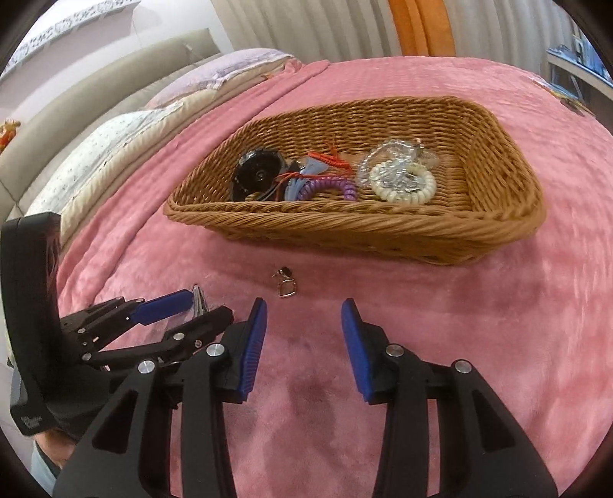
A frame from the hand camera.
### Which is further off, pixel <454, 255> or pixel <199, 384>? Reply in plain English.
I think pixel <454, 255>.

### What is the distance between the camera and pixel <128, 133>, in cm? Round it. Reply in plain English.
Roughly 45 cm from the viewpoint.

### Find the depth of the wicker basket at pixel <383, 230>. In cm, please. Round it. Reply in plain English.
Somewhere near 10 cm.

### Is it pixel <499, 313> or pixel <233, 136> that's farther from the camera? Reply in plain English.
Pixel <233, 136> is deeper.

### Please report the distance between the lens and pixel <444, 323>. In cm, please. Round it. Reply in plain English.
Depth: 11 cm.

### How much distance separates the camera from pixel <280, 420>, in cm? Round it. Reply in plain English.
It's about 11 cm away.

### The wicker basket at pixel <383, 230> is how far from pixel <444, 323>, in cm? Round it. Reply in plain English.
7 cm or so.

